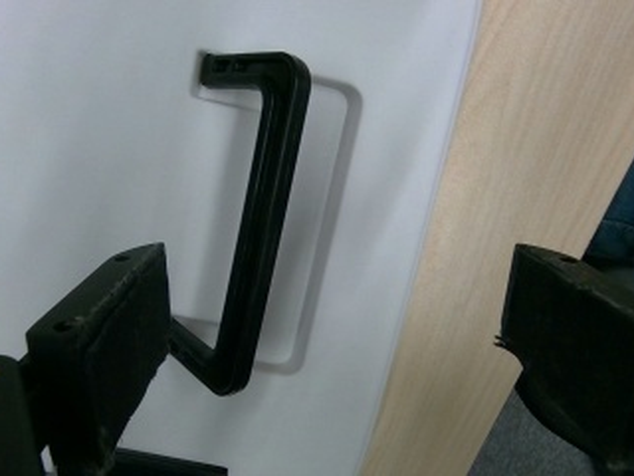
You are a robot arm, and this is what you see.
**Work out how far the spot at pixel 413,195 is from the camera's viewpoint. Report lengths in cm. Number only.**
16.5

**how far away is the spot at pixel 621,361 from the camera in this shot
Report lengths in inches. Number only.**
2.7

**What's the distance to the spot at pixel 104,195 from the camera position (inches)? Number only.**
6.1

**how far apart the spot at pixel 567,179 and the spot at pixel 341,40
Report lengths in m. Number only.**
0.118

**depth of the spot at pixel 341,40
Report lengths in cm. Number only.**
15.3

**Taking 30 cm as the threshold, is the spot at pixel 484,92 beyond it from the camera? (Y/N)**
N

